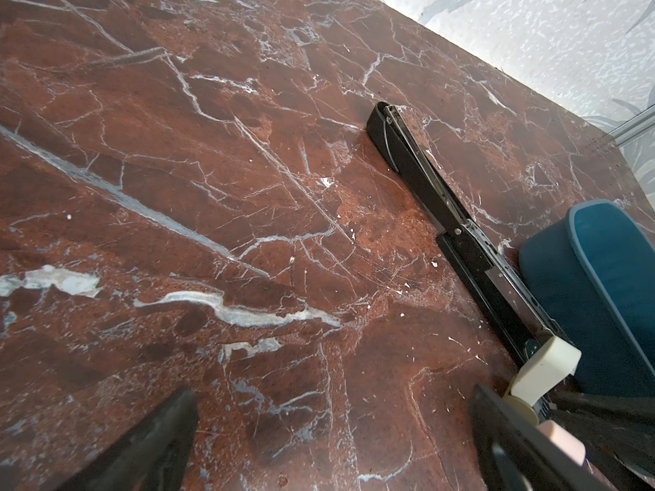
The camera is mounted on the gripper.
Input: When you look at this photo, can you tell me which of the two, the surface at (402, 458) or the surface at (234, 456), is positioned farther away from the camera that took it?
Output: The surface at (402, 458).
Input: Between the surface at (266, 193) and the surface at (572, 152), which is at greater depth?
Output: The surface at (572, 152).
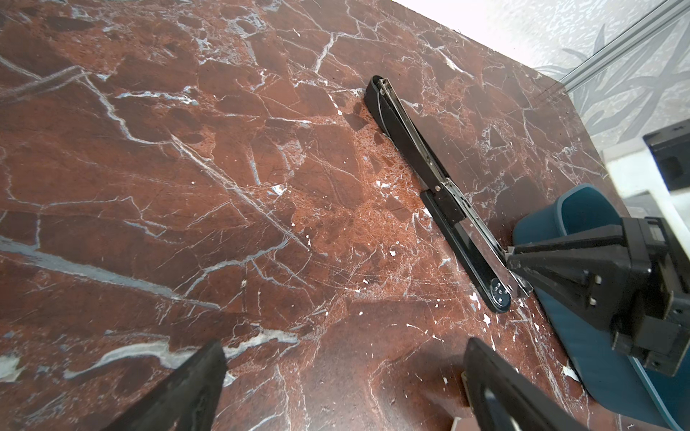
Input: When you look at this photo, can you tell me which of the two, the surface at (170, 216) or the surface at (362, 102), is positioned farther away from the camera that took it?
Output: The surface at (362, 102).
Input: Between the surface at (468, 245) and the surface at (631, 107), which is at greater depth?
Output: The surface at (631, 107).
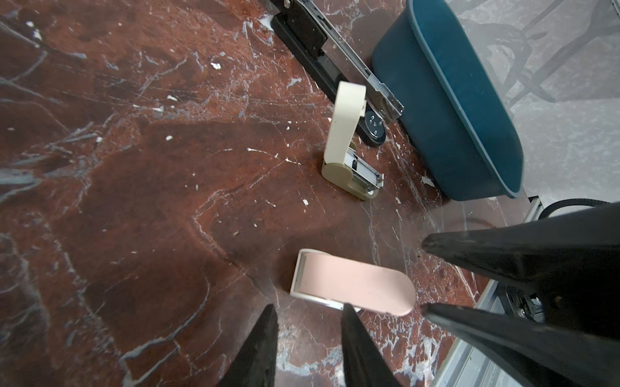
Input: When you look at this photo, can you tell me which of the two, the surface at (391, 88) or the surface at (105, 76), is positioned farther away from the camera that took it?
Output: The surface at (391, 88).
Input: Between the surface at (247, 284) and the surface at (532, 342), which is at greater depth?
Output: The surface at (247, 284).
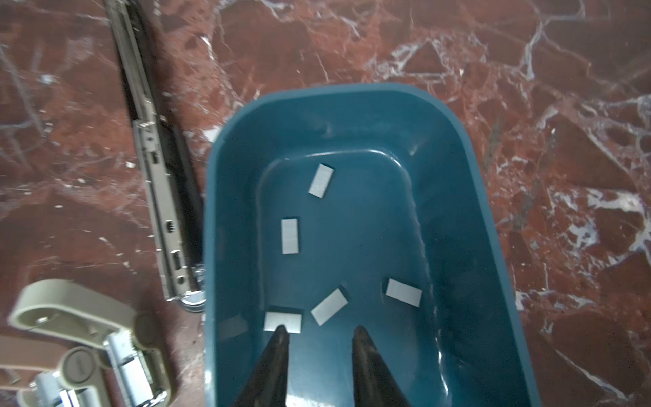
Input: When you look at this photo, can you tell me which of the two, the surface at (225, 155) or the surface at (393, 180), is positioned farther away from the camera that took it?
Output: The surface at (393, 180).
